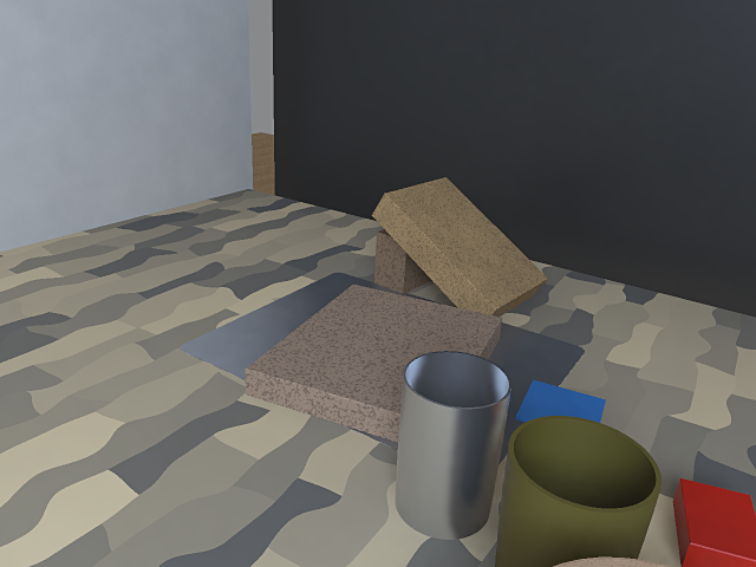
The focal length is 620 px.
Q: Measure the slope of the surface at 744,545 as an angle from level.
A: 0°
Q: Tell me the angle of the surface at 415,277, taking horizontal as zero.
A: 90°
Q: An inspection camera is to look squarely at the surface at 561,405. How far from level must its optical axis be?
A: 90°
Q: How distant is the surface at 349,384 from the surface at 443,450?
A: 171 mm
